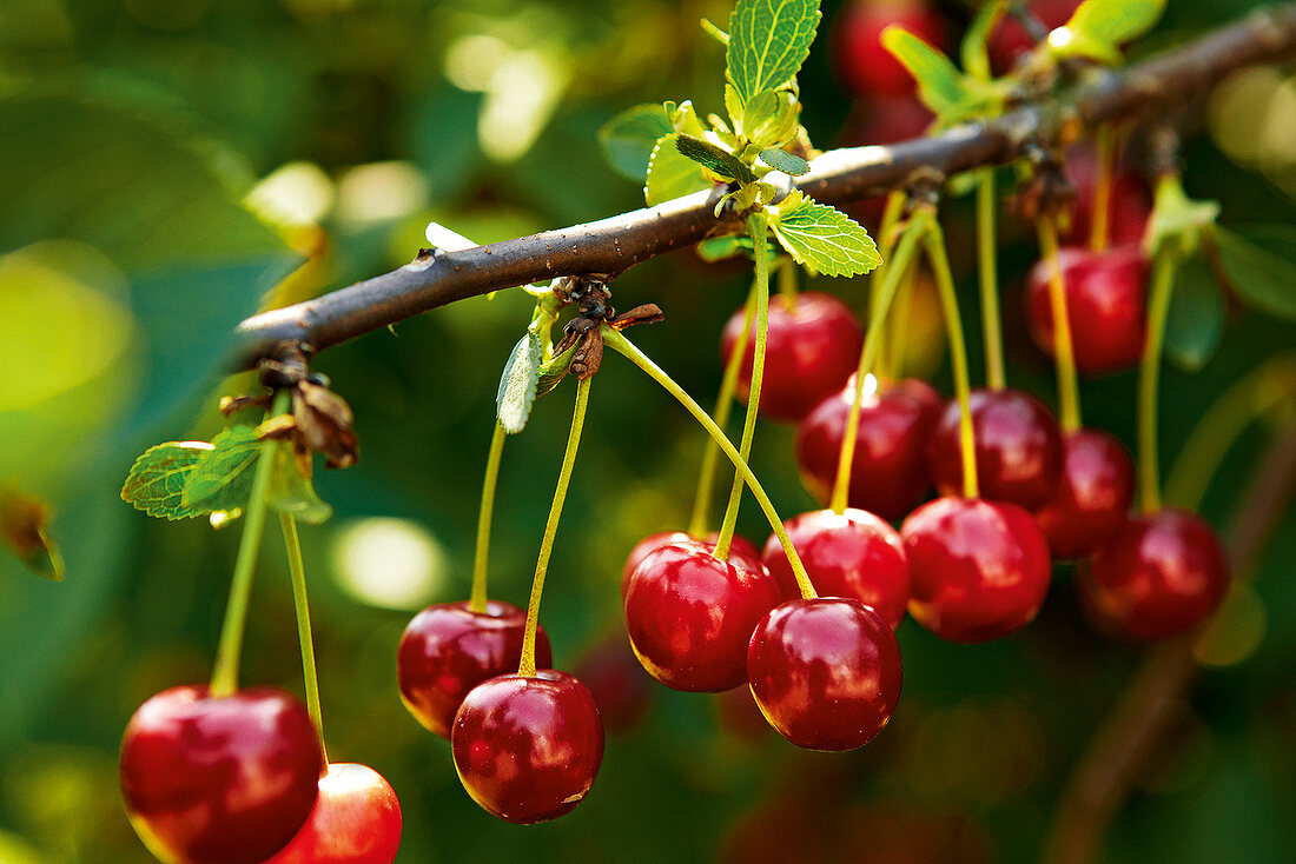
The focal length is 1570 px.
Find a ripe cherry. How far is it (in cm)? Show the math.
Position in the image: (696, 615)
Opposite edges: (659, 680), (731, 555)
Size in the image = sqrt((731 - 659)^2 + (680 - 555)^2) = 144 px
Actual size ≈ 1.8 cm
Distance = focal length * actual size / size in the image = 1570 * 1.8 / 144 = 19.6 cm
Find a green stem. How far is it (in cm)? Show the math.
Position in the image: (245, 566)
Opposite edges: (219, 693), (282, 390)
Size in the image = sqrt((282 - 219)^2 + (693 - 390)^2) = 309 px
Actual size ≈ 3.4 cm
Distance = focal length * actual size / size in the image = 1570 * 3.4 / 309 = 17.3 cm
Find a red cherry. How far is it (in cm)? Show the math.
Position in the image: (458, 656)
Opposite edges: (401, 692), (526, 616)
Size in the image = sqrt((526 - 401)^2 + (692 - 616)^2) = 146 px
Actual size ≈ 1.9 cm
Distance = focal length * actual size / size in the image = 1570 * 1.9 / 146 = 20.4 cm
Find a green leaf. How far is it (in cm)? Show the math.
Position in the image: (824, 237)
Opposite edges: (777, 211), (877, 266)
Size in the image = sqrt((877 - 777)^2 + (266 - 211)^2) = 114 px
Actual size ≈ 1.5 cm
Distance = focal length * actual size / size in the image = 1570 * 1.5 / 114 = 20.7 cm
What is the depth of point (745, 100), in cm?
20.5
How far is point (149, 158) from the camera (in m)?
0.164
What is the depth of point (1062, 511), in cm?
24.8
